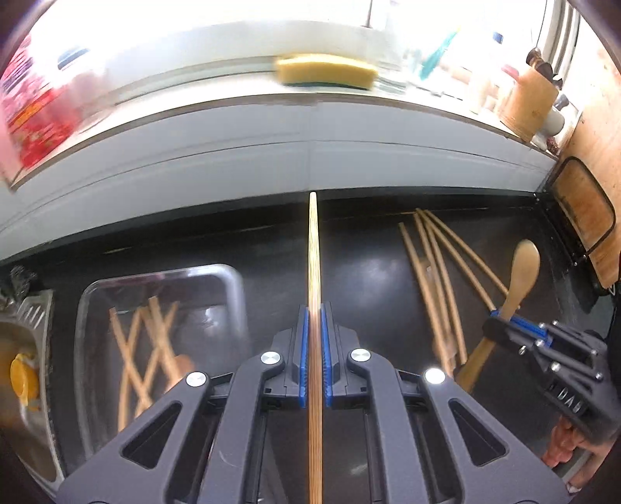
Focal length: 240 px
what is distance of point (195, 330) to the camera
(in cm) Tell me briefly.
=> Depth: 22 centimeters.
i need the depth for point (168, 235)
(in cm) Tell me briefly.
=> 28 centimeters or so.
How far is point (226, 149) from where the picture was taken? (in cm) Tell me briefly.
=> I'd say 22 centimeters.
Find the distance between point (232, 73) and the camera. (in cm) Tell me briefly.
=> Roughly 21 centimeters from the viewpoint.
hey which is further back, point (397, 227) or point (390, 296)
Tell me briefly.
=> That's point (397, 227).
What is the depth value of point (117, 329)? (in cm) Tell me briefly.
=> Close to 20 centimeters.
